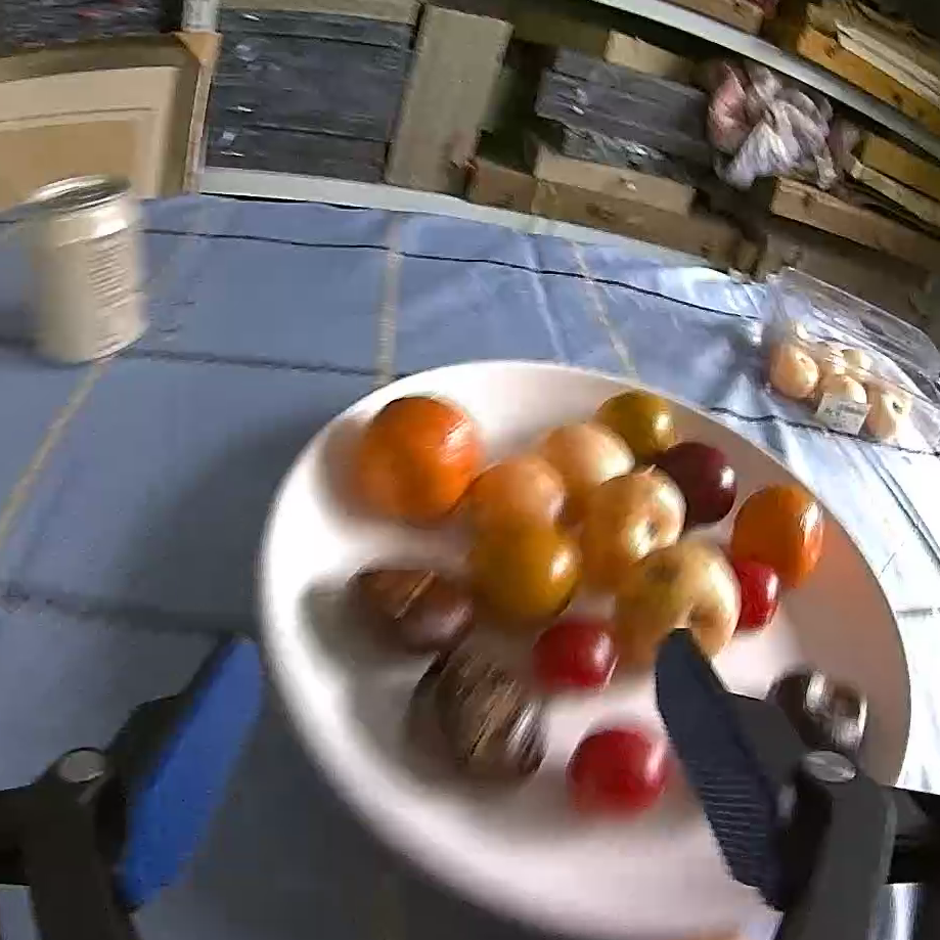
Q1. If this image were mirrored left-to-right, would the dark red fruit at 697,466 then be to the left or right of the orange fruit at 417,457?
A1. left

Q2. A hand reaching in from which edge of the photo is more likely to knock the dark red fruit at 697,466, right or left?
A2. right

